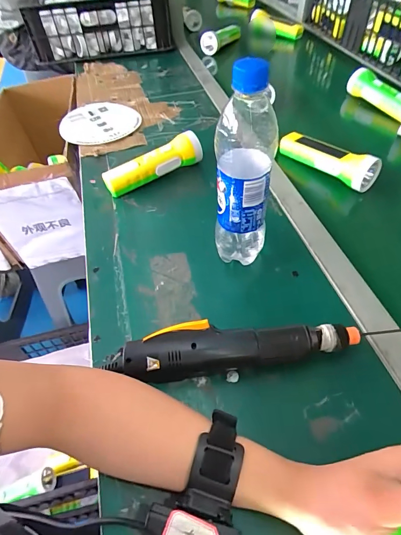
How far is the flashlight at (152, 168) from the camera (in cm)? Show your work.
Opposite edges: (107, 188), (200, 142)
Real size ≈ 17.4 cm
Size in pixels = √((200 - 107)² + (188 - 142)²) = 104 px
Focal length ≈ 330 px
Distance = focal length × real size / size in pixels = 330 × 17.4 / 104 = 55.2 cm
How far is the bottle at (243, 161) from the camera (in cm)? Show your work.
Opposite edges: (246, 57), (246, 265)
Real size ≈ 23.2 cm
Size in pixels = 265 - 57 = 208 px
Distance = focal length × real size / size in pixels = 330 × 23.2 / 208 = 36.8 cm
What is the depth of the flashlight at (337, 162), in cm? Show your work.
Opposite edges: (279, 147), (377, 177)
Real size ≈ 17.5 cm
Size in pixels = √((377 - 279)² + (177 - 147)²) = 102 px
Distance = focal length × real size / size in pixels = 330 × 17.5 / 102 = 56.6 cm
